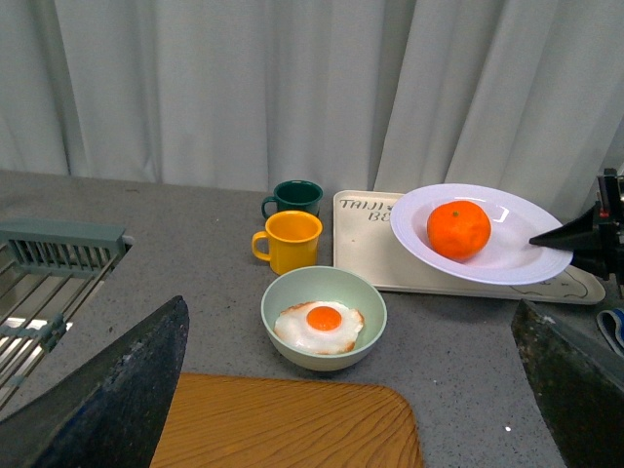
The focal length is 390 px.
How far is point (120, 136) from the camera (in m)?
0.717
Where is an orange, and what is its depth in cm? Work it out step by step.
Position in the image: (458, 224)
Endpoints: (429, 240), (489, 220)
Size in pixels = √((489 - 429)² + (240 - 220)²) = 63 px
Real size ≈ 7.9 cm
Distance = focal length · real size / size in pixels = 390 · 7.9 / 63 = 48.9 cm
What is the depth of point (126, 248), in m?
0.619
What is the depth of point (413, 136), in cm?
66.9
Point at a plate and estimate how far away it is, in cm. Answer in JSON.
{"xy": [510, 262], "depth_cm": 48.2}
